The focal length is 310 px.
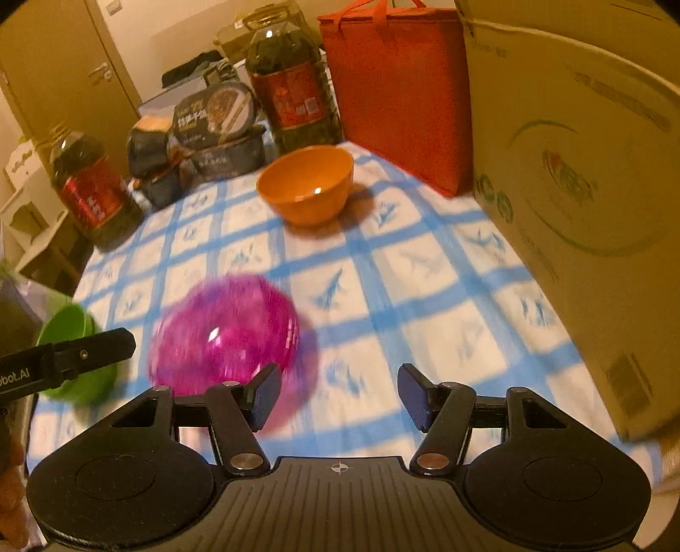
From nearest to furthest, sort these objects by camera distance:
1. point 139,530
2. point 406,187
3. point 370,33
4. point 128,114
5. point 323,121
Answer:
1. point 139,530
2. point 370,33
3. point 406,187
4. point 323,121
5. point 128,114

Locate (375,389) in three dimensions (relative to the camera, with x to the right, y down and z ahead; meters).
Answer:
(0.036, 0.093, 0.298)

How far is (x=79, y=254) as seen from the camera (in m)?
1.632

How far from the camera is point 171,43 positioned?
1146 mm

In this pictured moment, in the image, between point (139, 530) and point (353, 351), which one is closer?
point (139, 530)

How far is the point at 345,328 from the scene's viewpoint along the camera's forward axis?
0.349 meters

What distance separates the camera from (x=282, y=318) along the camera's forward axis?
32.6 cm

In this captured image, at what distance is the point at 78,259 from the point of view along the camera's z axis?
5.082 feet

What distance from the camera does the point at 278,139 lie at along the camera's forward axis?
63.1cm

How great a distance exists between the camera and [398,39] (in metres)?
0.312

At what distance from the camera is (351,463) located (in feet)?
0.186

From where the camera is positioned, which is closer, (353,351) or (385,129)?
(353,351)

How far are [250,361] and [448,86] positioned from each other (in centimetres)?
41.1

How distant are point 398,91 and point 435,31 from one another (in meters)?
0.130

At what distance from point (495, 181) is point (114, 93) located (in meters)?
2.049

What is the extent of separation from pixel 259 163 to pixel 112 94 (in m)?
1.584

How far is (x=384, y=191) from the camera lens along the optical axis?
1.589ft

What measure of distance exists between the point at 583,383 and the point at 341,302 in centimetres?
28.8

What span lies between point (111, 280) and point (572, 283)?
0.744m

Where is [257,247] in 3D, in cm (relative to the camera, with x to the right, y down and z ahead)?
(-12.3, -7.1, 47.3)

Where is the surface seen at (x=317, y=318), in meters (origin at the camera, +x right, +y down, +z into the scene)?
(-0.024, 0.028, 0.366)

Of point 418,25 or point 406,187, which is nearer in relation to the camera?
point 418,25

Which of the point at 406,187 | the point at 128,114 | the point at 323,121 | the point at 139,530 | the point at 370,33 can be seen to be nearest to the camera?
the point at 139,530
